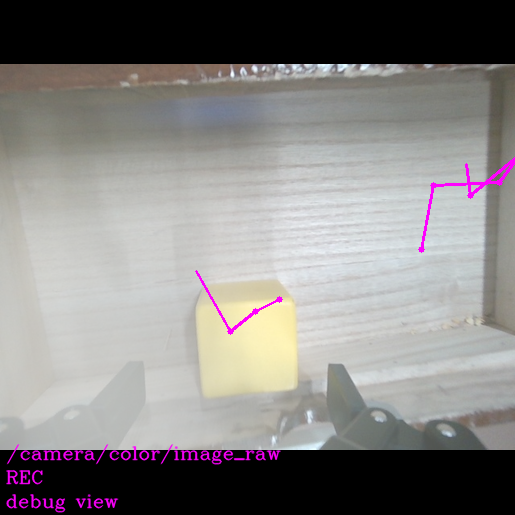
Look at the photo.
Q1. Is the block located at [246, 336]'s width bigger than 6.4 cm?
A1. No.

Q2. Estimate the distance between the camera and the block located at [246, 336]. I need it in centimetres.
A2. Roughly 14.9 cm.

